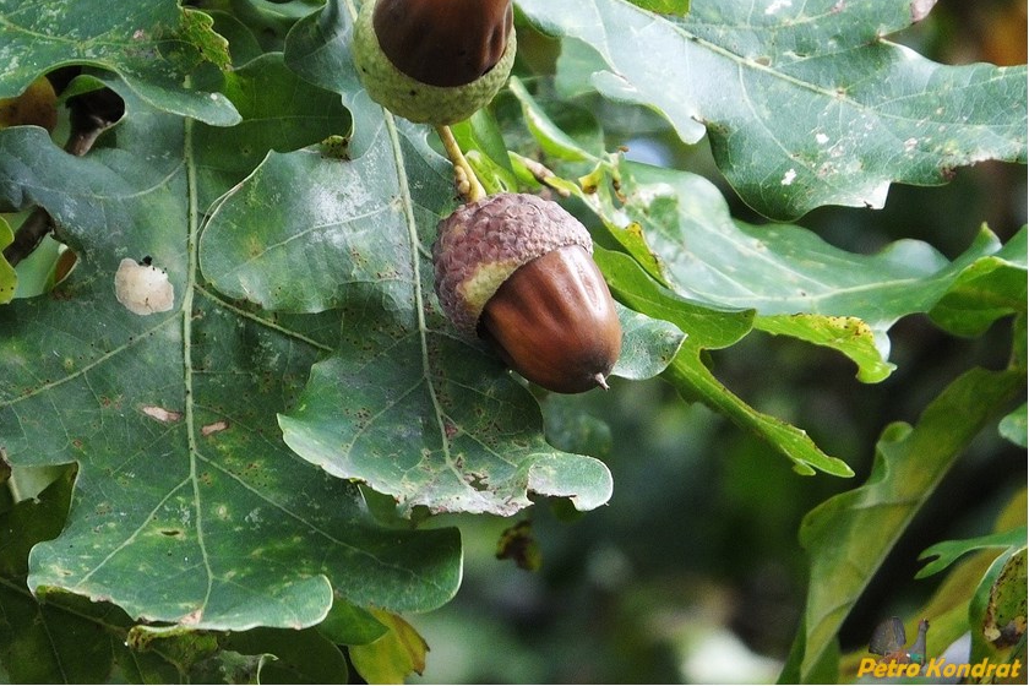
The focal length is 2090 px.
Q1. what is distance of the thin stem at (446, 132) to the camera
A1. 28.4 centimetres.

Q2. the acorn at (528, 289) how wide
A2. That'd be about 2.0 centimetres.

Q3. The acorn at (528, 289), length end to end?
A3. 3.0 centimetres or so.

